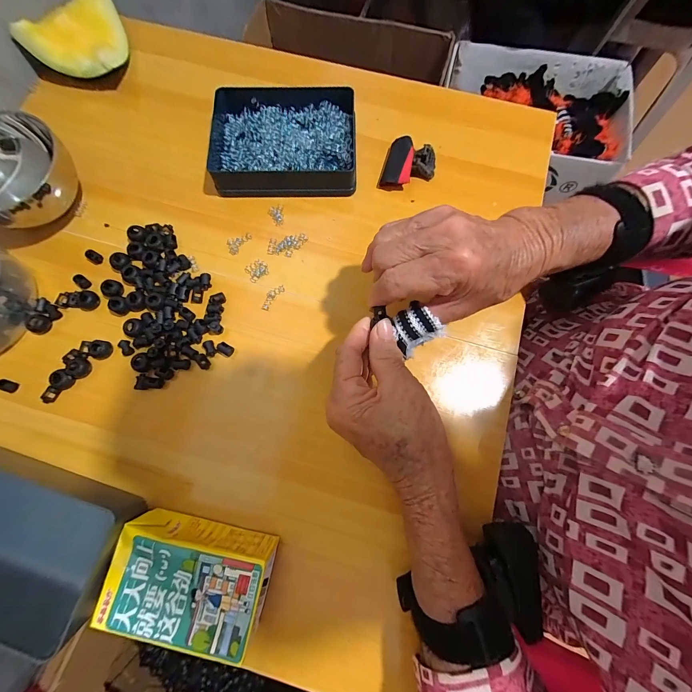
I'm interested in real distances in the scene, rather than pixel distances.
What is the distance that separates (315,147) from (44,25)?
1.090 feet

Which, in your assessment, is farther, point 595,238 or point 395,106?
point 395,106

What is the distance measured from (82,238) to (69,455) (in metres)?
0.212

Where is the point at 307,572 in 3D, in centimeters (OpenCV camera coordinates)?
(-3.1, 17.9, 23.9)

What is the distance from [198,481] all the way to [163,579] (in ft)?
0.216

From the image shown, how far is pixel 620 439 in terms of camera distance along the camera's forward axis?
18.2 centimetres

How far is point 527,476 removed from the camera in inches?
10.00

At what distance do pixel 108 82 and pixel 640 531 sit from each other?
2.058 ft

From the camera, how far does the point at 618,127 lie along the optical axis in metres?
0.640

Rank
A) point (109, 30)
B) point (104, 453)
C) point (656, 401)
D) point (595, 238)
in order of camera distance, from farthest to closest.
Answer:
point (109, 30)
point (104, 453)
point (595, 238)
point (656, 401)

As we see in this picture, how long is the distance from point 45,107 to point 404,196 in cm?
42.3

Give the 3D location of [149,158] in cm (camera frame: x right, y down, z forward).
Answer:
(-21.7, -20.7, 33.3)

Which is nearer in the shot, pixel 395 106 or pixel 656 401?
pixel 656 401

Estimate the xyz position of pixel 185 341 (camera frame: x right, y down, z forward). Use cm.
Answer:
(-14.8, -0.4, 27.9)

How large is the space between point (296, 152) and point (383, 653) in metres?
0.455

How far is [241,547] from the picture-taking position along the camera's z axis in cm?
22.0

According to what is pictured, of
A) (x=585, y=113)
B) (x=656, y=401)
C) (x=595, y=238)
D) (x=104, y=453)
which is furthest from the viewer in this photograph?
(x=585, y=113)

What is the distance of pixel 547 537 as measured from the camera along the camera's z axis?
0.734 feet

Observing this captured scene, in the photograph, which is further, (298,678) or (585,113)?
(585,113)

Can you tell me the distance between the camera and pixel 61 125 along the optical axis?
33.5 cm

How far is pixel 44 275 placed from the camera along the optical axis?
29.9cm

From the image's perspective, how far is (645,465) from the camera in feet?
0.569

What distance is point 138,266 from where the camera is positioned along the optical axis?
11.74 inches
